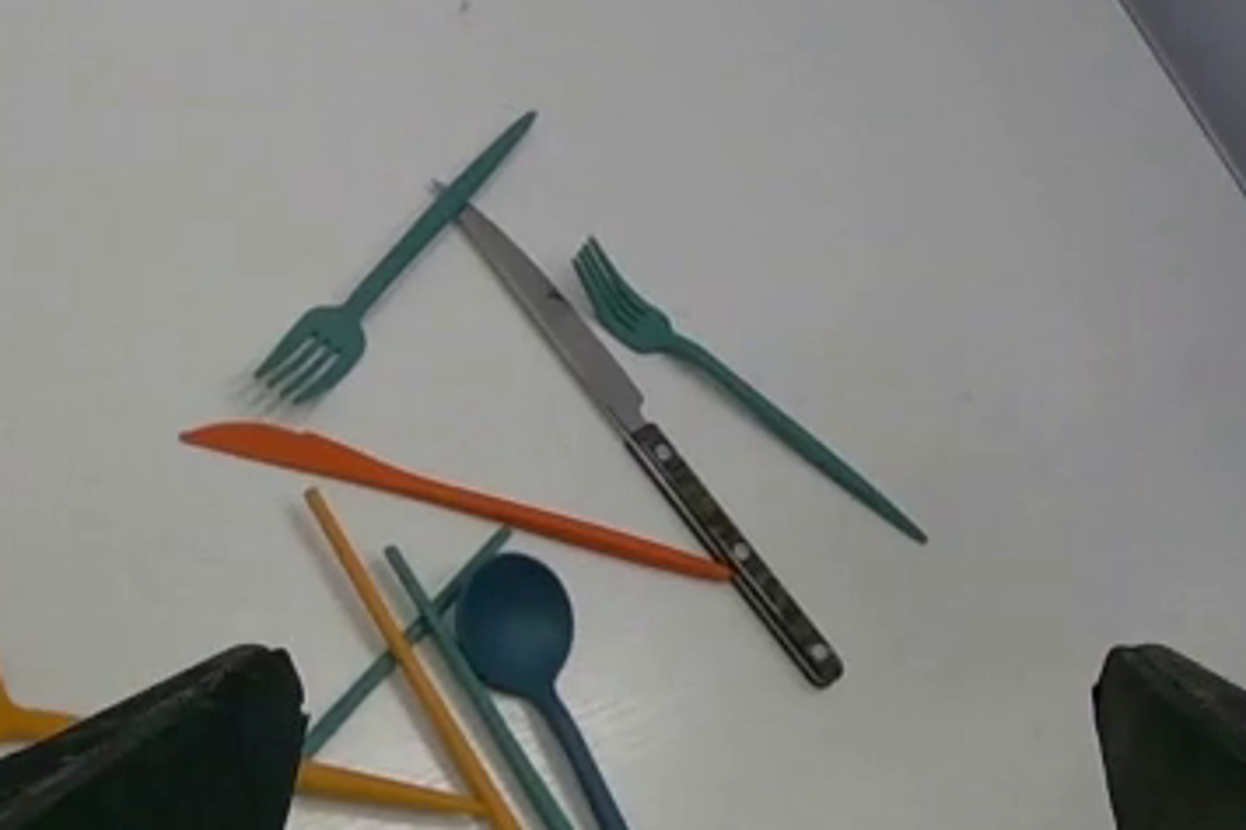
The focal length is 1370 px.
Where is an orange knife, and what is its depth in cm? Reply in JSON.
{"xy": [274, 446], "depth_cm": 42.8}
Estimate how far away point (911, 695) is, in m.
0.515
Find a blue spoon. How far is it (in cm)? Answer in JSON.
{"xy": [516, 614], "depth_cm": 43.5}
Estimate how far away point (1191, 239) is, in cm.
74.9
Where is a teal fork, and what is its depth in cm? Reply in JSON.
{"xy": [642, 327], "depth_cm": 52.2}
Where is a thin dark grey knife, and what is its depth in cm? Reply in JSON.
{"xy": [554, 316], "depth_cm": 50.5}
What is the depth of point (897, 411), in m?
0.575
